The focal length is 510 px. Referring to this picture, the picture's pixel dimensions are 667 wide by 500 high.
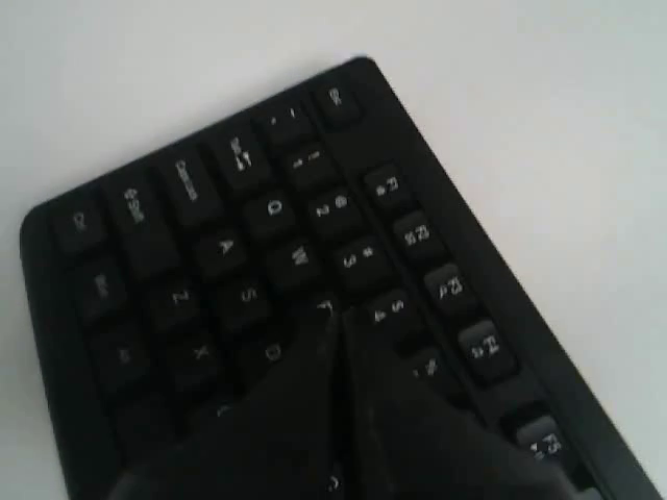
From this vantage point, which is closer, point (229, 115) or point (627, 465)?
point (627, 465)

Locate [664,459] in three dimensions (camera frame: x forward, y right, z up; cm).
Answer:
(14.6, 9.4, -6.5)

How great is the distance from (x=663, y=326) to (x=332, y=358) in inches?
4.75

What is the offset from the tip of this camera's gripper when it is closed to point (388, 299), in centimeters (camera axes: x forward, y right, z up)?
(3.0, 1.5, 1.3)

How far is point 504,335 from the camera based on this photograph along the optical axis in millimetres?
145

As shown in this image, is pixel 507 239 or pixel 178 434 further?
pixel 507 239

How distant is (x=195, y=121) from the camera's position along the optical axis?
194mm

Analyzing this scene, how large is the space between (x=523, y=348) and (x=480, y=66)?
0.352 feet

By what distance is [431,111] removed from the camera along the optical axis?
0.619 feet

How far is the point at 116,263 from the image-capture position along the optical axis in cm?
16.3

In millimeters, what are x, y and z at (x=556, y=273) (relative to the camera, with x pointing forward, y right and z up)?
(166, 72, -14)

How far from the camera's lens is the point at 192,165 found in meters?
0.17

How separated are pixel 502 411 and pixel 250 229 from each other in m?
0.09

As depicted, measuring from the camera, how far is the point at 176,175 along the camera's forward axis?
171mm

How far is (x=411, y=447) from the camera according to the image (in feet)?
0.20

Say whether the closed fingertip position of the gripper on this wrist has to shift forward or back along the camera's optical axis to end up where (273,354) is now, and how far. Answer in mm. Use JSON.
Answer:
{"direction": "forward", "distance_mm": 28}

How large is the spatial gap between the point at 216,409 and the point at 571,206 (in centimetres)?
13.0

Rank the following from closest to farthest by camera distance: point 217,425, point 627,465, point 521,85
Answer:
point 217,425 < point 627,465 < point 521,85

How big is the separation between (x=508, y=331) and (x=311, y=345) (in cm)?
7.3

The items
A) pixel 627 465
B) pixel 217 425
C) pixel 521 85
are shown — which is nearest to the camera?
pixel 217 425

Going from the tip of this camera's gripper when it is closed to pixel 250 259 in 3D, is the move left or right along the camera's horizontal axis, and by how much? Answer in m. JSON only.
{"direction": "left", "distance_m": 0.027}

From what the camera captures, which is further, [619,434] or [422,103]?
[422,103]

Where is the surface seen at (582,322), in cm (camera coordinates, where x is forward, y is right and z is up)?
(16.0, 7.7, -2.9)

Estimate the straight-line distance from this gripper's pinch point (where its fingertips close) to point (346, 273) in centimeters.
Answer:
3.9

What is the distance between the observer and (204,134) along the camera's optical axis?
179 mm

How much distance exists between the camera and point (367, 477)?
0.05 metres

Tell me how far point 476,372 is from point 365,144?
78 mm
